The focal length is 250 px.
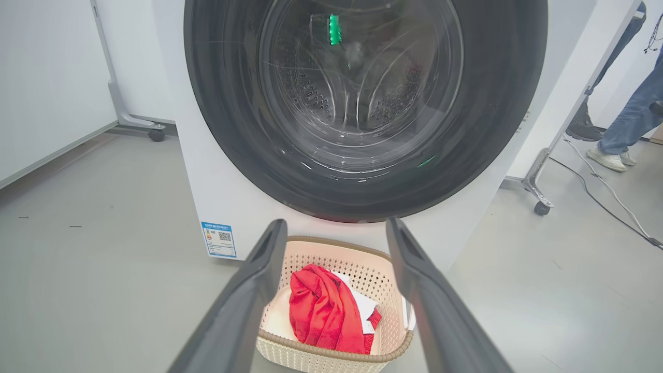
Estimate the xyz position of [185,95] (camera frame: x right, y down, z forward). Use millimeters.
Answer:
(-215, -150, 363)

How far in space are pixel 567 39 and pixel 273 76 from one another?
15.87 inches

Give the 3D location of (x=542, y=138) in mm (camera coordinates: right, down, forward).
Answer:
(772, -224, 920)

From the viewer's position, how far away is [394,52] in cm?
36.0

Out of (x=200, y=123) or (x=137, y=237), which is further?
(x=137, y=237)

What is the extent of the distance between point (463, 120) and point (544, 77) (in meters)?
0.13

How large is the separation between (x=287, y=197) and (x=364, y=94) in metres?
0.21

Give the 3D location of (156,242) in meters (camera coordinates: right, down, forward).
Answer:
(-0.401, 0.100, 0.567)

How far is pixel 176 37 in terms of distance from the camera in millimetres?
313

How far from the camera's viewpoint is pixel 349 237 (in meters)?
0.52

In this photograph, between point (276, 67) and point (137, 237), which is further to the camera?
point (137, 237)

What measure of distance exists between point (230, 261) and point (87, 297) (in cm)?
25.6

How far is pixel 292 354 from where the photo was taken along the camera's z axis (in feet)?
1.16

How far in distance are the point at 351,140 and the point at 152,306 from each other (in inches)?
18.61

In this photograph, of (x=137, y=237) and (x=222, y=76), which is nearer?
(x=222, y=76)

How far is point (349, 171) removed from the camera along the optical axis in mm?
426

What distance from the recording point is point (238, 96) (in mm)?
358

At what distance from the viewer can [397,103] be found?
39.8 cm

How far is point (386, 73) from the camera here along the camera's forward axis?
378mm

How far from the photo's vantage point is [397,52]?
360 mm

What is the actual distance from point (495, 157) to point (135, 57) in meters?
1.14
